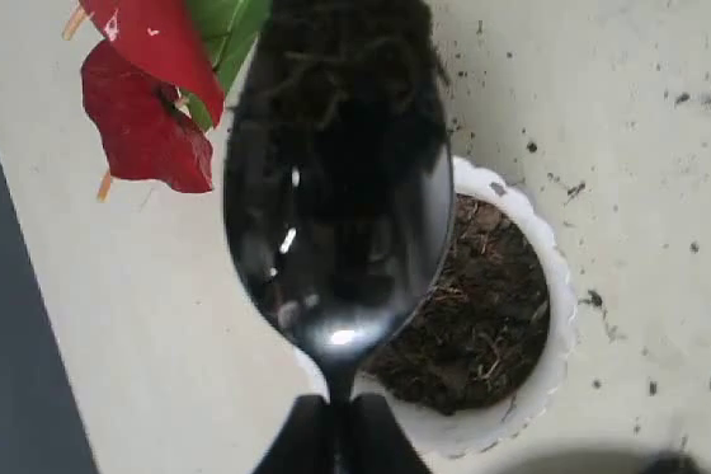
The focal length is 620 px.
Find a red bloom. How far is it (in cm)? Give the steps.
Location: (154, 142)
Opposite edges: (93, 50), (181, 191)
Size in the image = √((181 − 93)² + (191 − 50)²) = 166 px
Actual size ≈ 7.7 cm
Distance = focal length × actual size ÷ size in the image = 620 × 7.7 ÷ 166 = 28.8 cm
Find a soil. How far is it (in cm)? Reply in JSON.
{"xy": [474, 342], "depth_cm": 26.5}
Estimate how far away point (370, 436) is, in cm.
9.7
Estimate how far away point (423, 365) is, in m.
0.279
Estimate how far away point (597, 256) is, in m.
0.295
